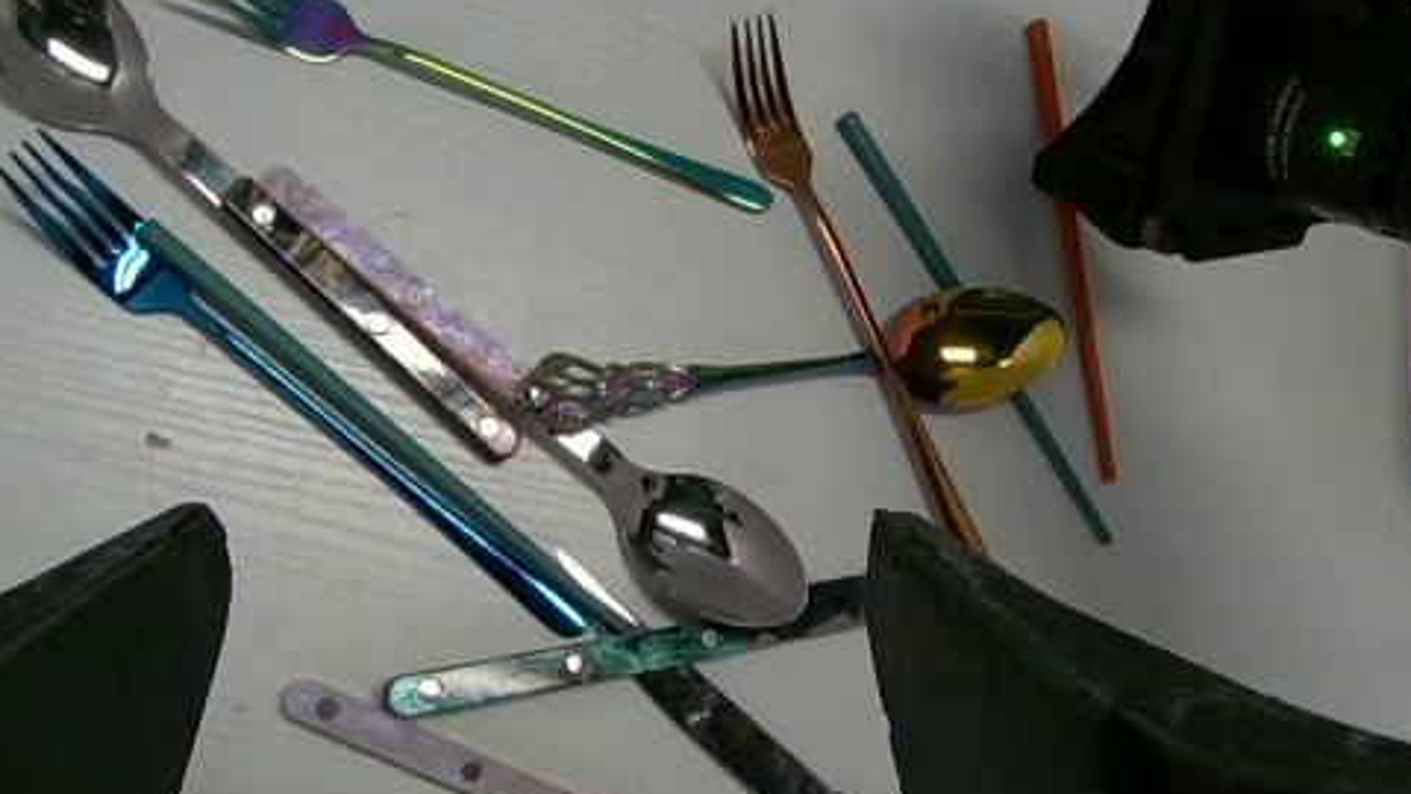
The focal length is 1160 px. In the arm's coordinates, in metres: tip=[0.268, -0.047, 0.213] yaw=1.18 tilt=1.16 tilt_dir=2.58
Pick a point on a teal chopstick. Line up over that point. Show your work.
Teal chopstick: at (851, 124)
Going straight down, the gripper lands at: (315, 615)
Error right in the picture: about 0.181 m
Error up in the picture: about 0.181 m
Picture right, in the arm's axes = (cos(yaw), sin(yaw)) = (cos(1.18), sin(1.18)) = (0.381, 0.925)
Picture up, in the arm's axes = (-sin(yaw), cos(yaw)) = (-0.925, 0.381)
Move = error right * picture right + error up * picture up = 0.181 * (0.381, 0.925) + 0.181 * (-0.925, 0.381) = (-0.098, 0.236) m
Goal = tip + move = (0.268, -0.047) + (-0.098, 0.236) = (0.170, 0.189) m
Distance to move = sqrt((-0.098)^2 + 0.236^2) = 0.256 m
Already lined up (within 0.02 m)? 0.256 >= 0.02, so no
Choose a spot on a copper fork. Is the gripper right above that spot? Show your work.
Copper fork: at (765, 113)
Going straight down, the gripper lands at: (315, 615)
Error right in the picture: about 0.146 m
Error up in the picture: about 0.179 m
Picture right, in the arm's axes = (cos(yaw), sin(yaw)) = (cos(1.18), sin(1.18)) = (0.381, 0.925)
Picture up, in the arm's axes = (-sin(yaw), cos(yaw)) = (-0.925, 0.381)
Move = error right * picture right + error up * picture up = 0.146 * (0.381, 0.925) + 0.179 * (-0.925, 0.381) = (-0.110, 0.203) m
Goal = tip + move = (0.268, -0.047) + (-0.110, 0.203) = (0.158, 0.156) m
Distance to move = sqrt((-0.110)^2 + 0.203^2) = 0.231 m
Lined up (within 0.02 m)? 0.231 >= 0.02, so no
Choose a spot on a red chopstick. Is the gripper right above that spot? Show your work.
Red chopstick: at (1039, 24)
Going straight down, the gripper lands at: (315, 615)
Error right in the picture: about 0.270 m
Error up in the picture: about 0.238 m
Picture right, in the arm's axes = (cos(yaw), sin(yaw)) = (cos(1.18), sin(1.18)) = (0.381, 0.925)
Picture up, in the arm's axes = (-sin(yaw), cos(yaw)) = (-0.925, 0.381)
Move = error right * picture right + error up * picture up = 0.270 * (0.381, 0.925) + 0.238 * (-0.925, 0.381) = (-0.117, 0.340) m
Goal = tip + move = (0.268, -0.047) + (-0.117, 0.340) = (0.151, 0.293) m
Distance to move = sqrt((-0.117)^2 + 0.340^2) = 0.360 m
Lined up (within 0.02 m)? 0.360 >= 0.02, so no
